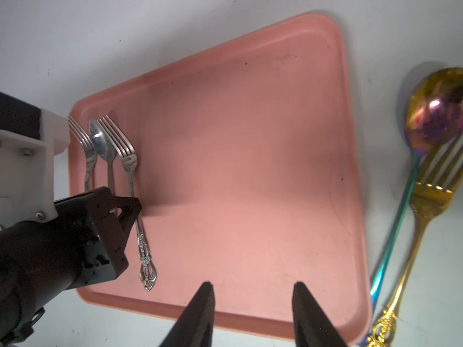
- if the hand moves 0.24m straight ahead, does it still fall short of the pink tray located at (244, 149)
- no
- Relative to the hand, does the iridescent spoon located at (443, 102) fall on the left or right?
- My answer: right.
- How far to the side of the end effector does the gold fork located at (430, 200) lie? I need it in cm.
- From here, 13.4cm to the right.
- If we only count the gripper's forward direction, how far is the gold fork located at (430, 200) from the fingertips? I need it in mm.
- About 69mm, forward only.
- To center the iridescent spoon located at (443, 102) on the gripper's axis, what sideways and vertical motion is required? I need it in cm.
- It's 13.2cm to the right and 6.9cm up in the gripper's frame.
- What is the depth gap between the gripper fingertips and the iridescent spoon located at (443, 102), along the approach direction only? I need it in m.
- Something like 0.086m.
